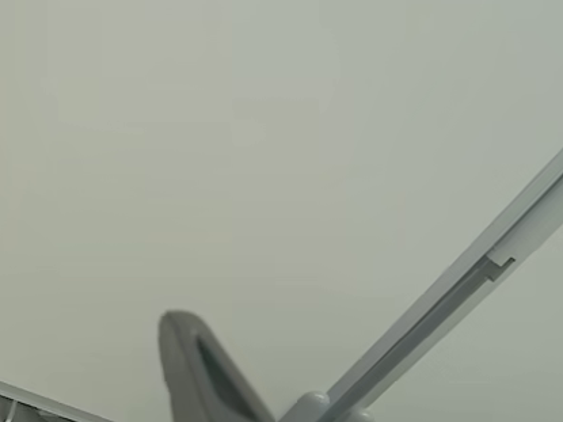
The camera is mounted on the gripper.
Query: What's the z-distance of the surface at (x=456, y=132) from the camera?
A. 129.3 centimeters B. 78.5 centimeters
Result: B
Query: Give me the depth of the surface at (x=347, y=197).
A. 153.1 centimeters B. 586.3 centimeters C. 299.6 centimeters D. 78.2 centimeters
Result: D
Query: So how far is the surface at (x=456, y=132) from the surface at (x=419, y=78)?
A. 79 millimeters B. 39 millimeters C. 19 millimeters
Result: A
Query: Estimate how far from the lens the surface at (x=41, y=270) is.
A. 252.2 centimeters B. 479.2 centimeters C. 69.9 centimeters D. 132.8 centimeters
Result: C
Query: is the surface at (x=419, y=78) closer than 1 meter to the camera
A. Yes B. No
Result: A
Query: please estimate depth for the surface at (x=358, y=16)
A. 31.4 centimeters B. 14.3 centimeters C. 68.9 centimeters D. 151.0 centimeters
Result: C
